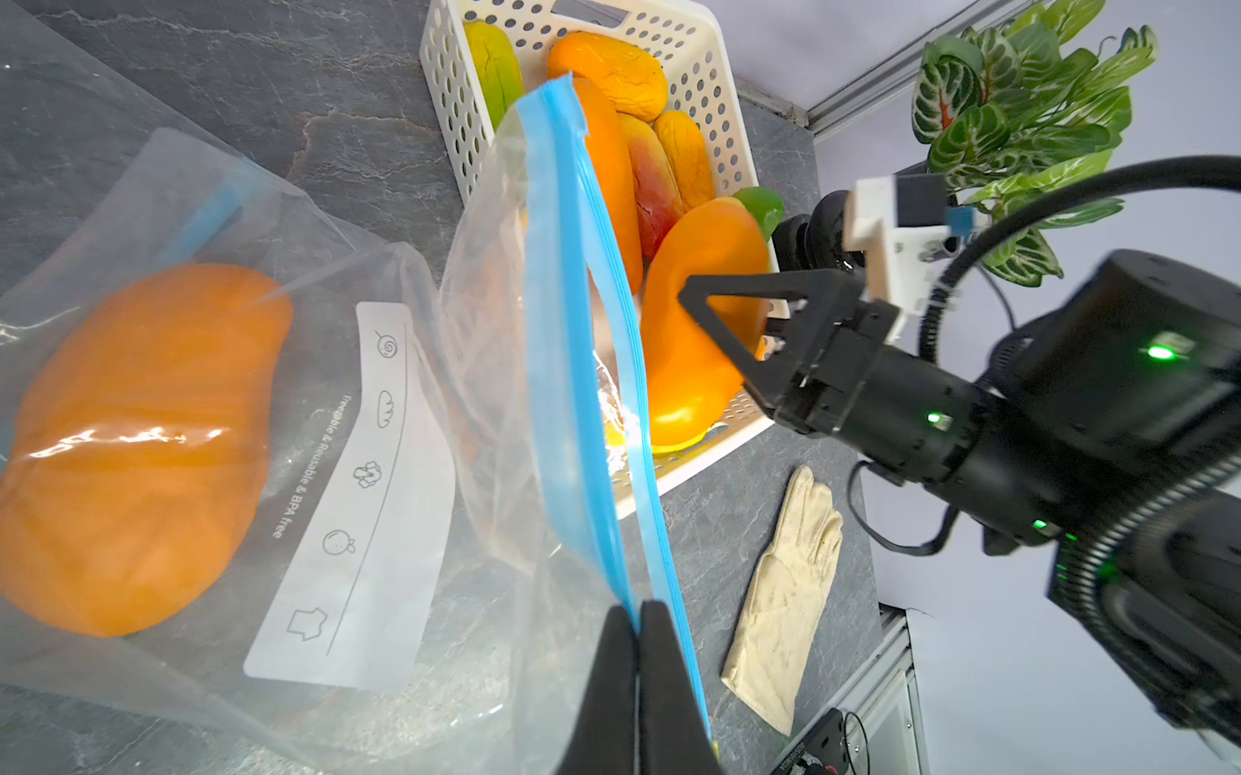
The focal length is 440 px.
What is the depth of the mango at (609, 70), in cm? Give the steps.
Actual size ≈ 9.9 cm
Edge pixels: (554, 44), (667, 97)
Size in pixels = √((667 − 554)² + (97 − 44)²) = 125 px
Depth = focal length × actual size ÷ size in pixels = 440 × 9.9 ÷ 125 = 34.8 cm
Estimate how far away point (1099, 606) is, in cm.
15.8
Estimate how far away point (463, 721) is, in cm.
27.9
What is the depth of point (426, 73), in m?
0.306
